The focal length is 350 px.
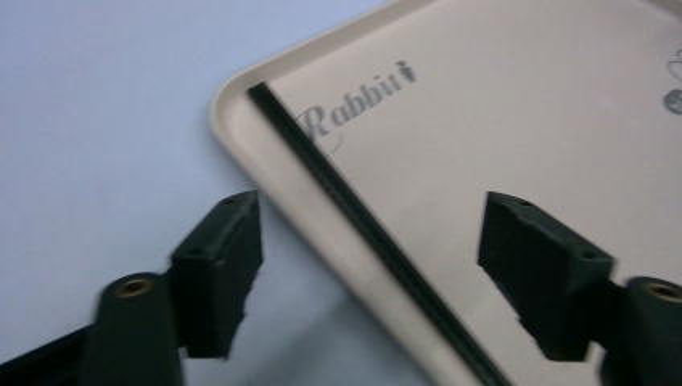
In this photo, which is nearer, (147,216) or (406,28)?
(147,216)

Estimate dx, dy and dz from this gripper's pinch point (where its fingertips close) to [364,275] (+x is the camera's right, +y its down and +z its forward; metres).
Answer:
(0.001, 0.030, 0.045)

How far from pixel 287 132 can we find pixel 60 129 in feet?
0.394

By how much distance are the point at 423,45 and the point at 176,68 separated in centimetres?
16.6

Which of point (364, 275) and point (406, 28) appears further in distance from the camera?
point (406, 28)

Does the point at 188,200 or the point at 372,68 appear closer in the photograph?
the point at 188,200

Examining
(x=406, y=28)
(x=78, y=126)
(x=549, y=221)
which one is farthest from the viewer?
(x=406, y=28)

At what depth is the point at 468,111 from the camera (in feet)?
0.714

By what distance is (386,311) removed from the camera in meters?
0.146

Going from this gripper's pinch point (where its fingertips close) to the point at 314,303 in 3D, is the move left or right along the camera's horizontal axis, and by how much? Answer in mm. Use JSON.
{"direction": "left", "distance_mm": 21}

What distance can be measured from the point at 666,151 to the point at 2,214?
0.365 metres

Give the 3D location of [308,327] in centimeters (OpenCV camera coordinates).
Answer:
(-1.4, 5.6, 14.6)

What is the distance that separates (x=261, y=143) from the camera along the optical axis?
0.624ft

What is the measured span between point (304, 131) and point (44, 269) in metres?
0.136

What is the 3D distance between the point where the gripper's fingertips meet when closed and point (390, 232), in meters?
0.060

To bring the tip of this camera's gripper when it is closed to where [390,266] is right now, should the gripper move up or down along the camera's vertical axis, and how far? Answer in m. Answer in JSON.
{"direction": "down", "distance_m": 0.026}

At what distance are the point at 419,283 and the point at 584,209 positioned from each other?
10.7 cm

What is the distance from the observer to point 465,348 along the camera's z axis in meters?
0.145

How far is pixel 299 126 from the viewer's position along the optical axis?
19.9 centimetres

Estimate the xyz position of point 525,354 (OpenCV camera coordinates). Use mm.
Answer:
(78, 69, 147)

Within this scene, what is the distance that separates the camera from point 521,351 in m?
0.148

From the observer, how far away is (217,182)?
176 millimetres

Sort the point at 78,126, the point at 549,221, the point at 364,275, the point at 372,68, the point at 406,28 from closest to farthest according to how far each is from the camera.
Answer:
the point at 549,221
the point at 364,275
the point at 78,126
the point at 372,68
the point at 406,28

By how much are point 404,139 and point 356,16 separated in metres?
0.117

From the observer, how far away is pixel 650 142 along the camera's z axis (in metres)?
0.220

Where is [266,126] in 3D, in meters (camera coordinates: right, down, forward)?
(-0.042, -0.038, 0.196)

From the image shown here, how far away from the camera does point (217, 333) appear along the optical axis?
0.228ft
